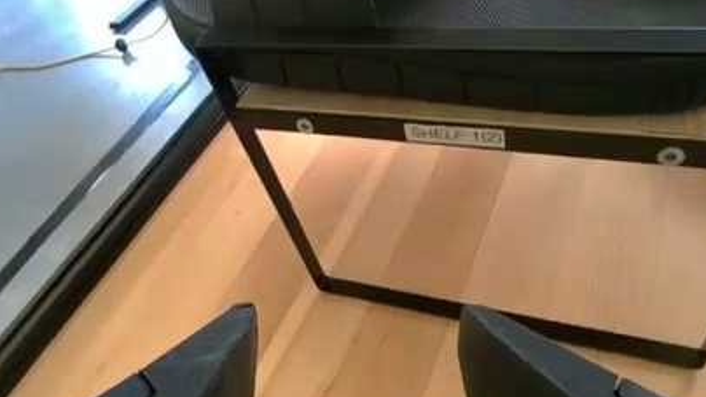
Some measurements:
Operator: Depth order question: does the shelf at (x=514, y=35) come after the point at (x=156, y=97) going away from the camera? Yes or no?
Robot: no
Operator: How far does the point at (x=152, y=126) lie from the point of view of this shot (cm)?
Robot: 207.5 cm
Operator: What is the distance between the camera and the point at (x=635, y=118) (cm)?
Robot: 19.3 cm
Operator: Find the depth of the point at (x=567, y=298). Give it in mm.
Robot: 311 mm
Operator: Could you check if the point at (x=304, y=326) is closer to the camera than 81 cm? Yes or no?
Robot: yes
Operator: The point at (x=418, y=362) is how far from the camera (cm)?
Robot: 29.8 cm
